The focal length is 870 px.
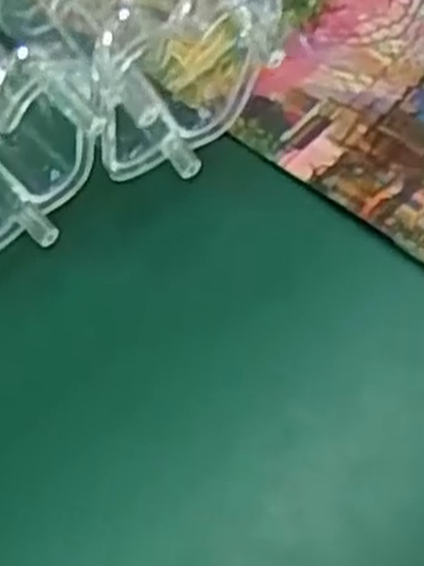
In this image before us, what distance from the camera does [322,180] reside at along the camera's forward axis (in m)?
0.273

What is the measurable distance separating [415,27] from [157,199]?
105 millimetres

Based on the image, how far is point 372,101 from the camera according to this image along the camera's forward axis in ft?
0.947

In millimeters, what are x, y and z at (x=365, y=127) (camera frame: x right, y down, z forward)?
(46, -45, 283)

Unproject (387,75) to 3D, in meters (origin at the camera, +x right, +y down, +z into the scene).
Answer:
(0.054, -0.063, 0.294)

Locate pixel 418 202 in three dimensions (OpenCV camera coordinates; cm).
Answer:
(5.9, -2.2, 26.6)

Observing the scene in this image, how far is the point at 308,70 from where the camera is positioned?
0.970ft

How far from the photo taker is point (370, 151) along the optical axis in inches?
10.93

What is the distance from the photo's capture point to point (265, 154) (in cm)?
27.9

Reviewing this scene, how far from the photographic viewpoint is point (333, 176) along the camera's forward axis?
10.71 inches

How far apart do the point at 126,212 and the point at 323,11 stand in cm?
10.1

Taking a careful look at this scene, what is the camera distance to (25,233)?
0.849 ft

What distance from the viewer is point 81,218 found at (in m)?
0.263

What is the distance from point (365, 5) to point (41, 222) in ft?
0.434

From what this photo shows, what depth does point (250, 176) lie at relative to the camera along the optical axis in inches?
10.84
